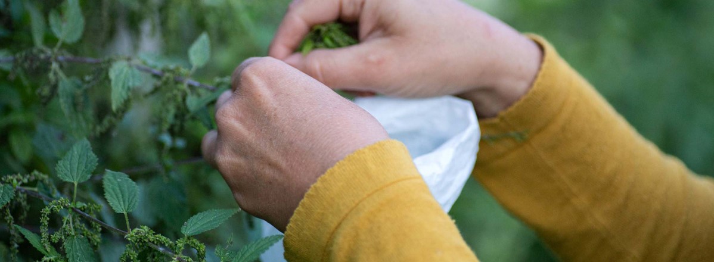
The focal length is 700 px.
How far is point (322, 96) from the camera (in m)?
0.392
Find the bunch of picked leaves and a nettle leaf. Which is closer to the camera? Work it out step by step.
Bunch of picked leaves: at (328, 37), depth ≈ 49.6 cm
Nettle leaf: at (206, 221), depth ≈ 38.0 cm
Compare the depths: 38.0 < 49.6
Closer to the camera: nettle leaf
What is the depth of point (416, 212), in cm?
35.4
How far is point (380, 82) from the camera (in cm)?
47.7
